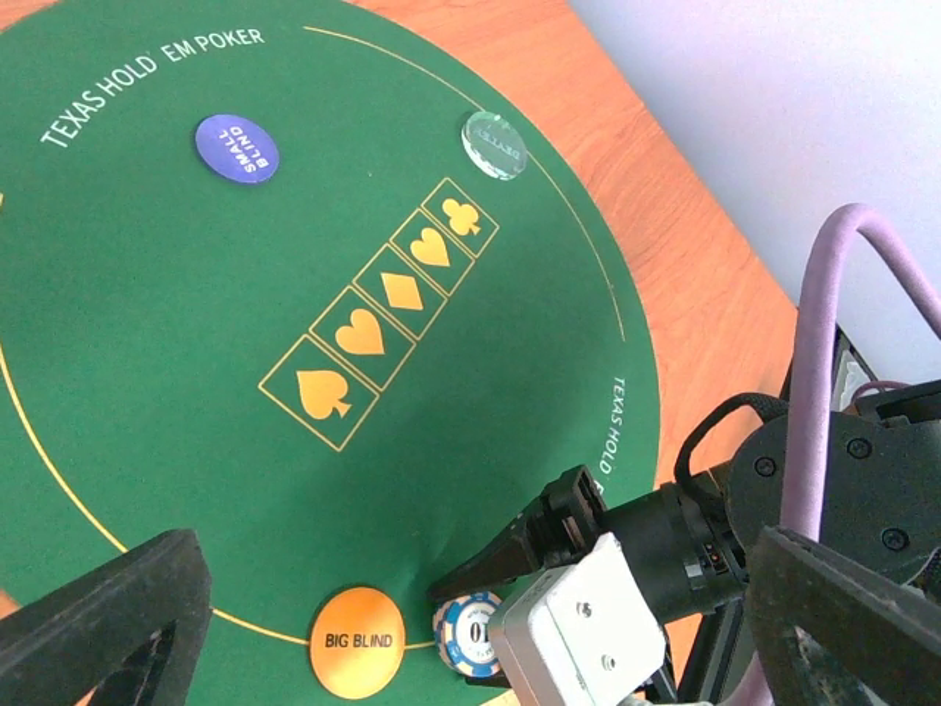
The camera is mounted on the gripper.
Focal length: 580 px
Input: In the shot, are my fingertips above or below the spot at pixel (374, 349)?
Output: below
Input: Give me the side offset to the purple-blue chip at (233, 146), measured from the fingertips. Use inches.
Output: left 6 inches
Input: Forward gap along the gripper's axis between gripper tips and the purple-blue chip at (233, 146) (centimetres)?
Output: around 28 centimetres
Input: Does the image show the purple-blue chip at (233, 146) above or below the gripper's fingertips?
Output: above
